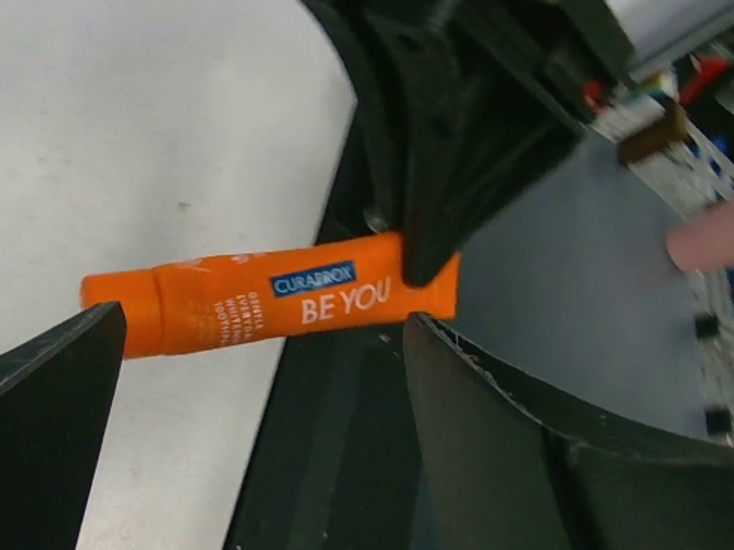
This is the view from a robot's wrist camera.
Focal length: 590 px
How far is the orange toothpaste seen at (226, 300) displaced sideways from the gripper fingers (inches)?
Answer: Left by 0.5 inches.
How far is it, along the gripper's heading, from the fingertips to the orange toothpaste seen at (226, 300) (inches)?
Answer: Approximately 1.0 inches.
